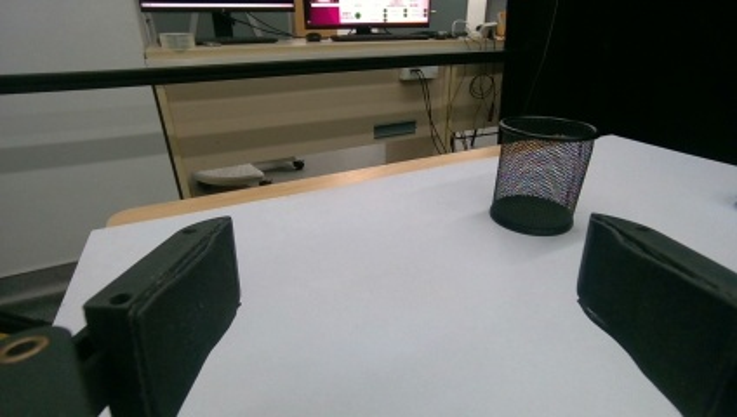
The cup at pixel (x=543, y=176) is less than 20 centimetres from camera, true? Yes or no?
No
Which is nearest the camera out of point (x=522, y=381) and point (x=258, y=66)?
Point (x=522, y=381)
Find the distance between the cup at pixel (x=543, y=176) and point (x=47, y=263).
159.2 centimetres
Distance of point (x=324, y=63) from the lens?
112.8 centimetres
